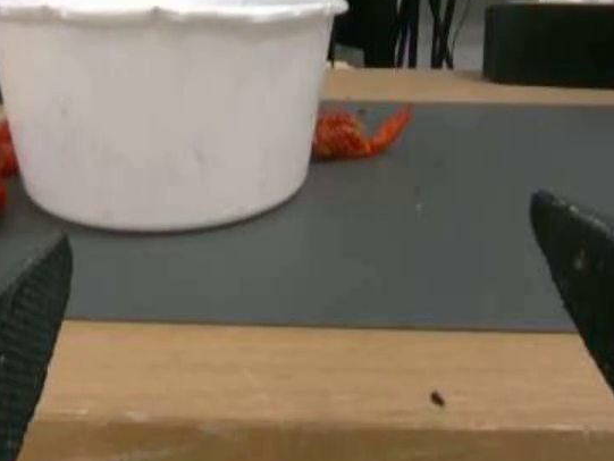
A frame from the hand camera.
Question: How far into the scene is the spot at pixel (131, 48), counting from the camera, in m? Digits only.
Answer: 0.247

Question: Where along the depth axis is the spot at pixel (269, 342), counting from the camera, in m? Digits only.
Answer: 0.218

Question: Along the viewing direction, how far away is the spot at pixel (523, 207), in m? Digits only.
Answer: 0.346

